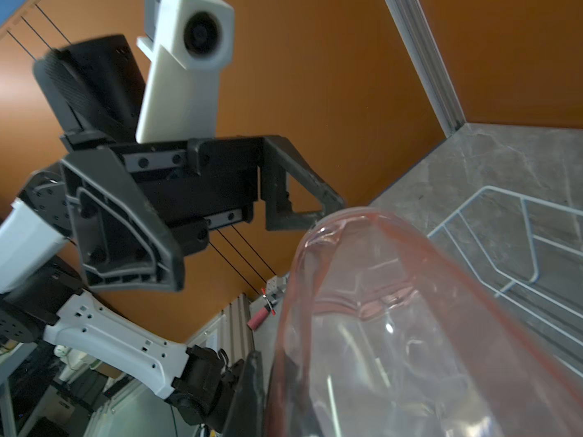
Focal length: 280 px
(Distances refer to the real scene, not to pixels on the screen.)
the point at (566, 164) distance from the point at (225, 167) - 55.9 cm
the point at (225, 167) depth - 18.2 cm
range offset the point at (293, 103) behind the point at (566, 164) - 19.6 cm
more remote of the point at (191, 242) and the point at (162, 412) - The point at (162, 412)
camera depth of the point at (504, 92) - 59.2 cm
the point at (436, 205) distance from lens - 57.1 cm
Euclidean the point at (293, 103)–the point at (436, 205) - 38.0 cm
